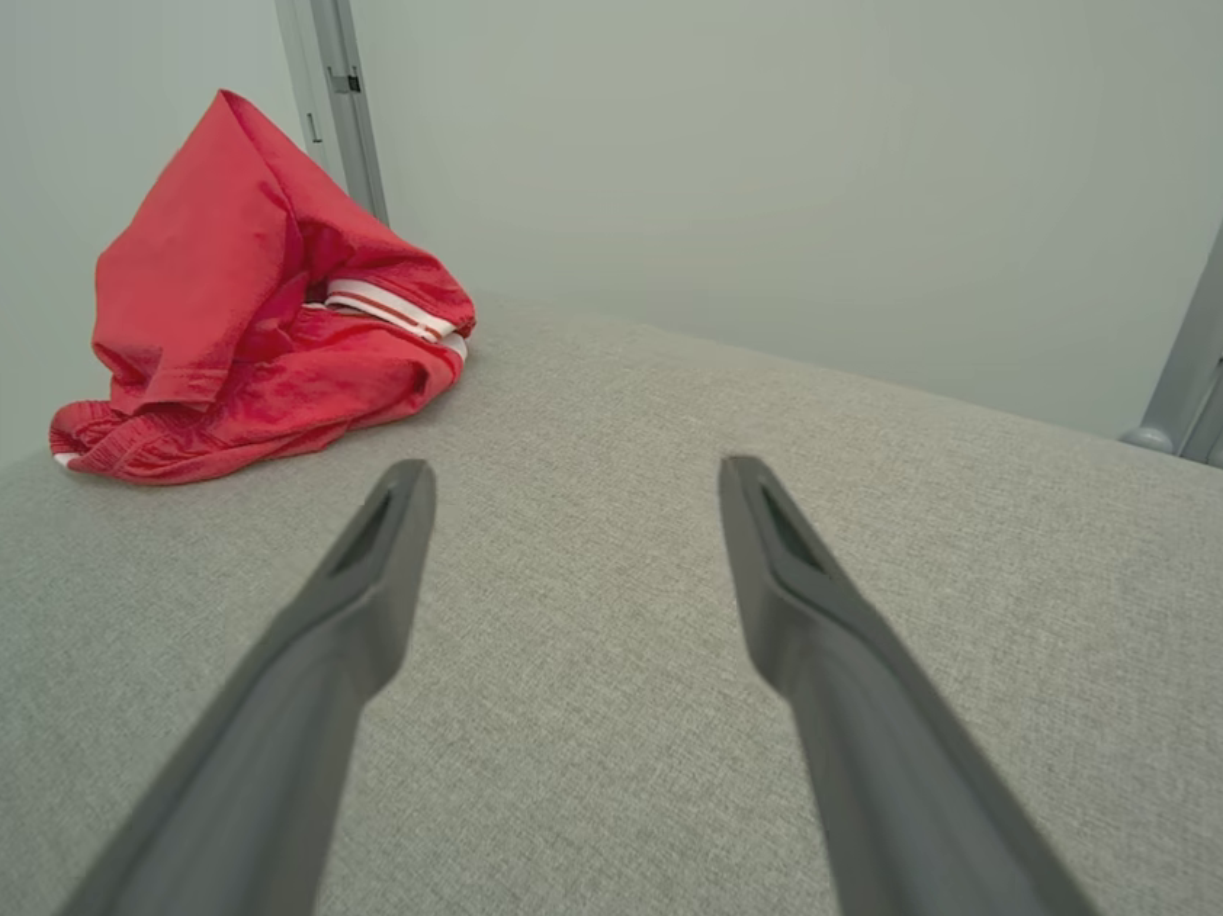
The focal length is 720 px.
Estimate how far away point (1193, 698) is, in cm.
23.0
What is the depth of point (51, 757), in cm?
26.3
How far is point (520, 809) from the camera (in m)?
0.22
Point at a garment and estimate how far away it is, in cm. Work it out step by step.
Pixel: (246, 321)
Endpoints: (158, 484), (359, 207)
Size in pixels = √((359 − 158)² + (484 − 207)²) = 342 px
Actual size ≈ 19.6 cm
Depth = focal length × actual size ÷ size in pixels = 720 × 19.6 ÷ 342 = 41.3 cm
